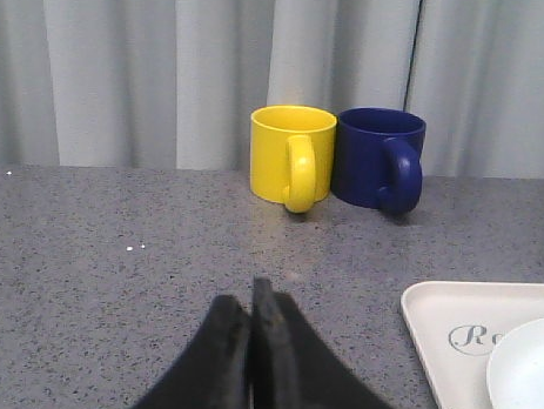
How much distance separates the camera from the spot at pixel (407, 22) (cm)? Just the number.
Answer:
59.6
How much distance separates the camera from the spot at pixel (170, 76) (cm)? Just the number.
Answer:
63.8
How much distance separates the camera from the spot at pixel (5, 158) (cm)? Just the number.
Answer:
68.2
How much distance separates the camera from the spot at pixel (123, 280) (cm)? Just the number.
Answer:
46.1
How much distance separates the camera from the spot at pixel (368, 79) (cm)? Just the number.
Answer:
62.6
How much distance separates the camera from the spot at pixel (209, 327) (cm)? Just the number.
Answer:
10.2
